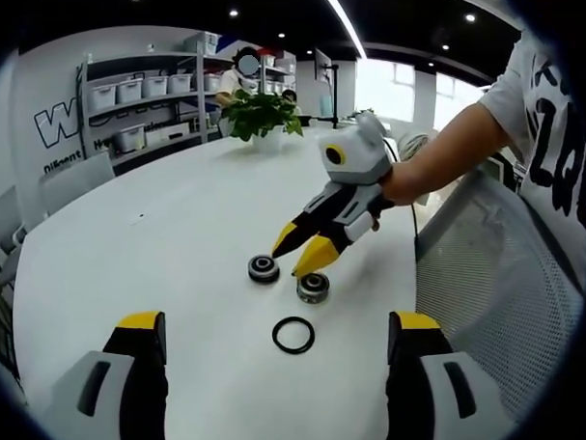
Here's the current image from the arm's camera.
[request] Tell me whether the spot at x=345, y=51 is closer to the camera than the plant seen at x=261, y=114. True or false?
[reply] False
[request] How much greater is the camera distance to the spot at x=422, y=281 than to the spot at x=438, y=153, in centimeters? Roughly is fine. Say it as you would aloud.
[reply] Seven centimetres
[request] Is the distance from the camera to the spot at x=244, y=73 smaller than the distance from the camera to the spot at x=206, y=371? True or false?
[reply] False
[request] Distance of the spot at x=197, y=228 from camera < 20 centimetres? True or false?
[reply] False
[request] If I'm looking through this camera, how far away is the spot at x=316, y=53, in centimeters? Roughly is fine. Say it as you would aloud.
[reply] One hundred fifty-two centimetres
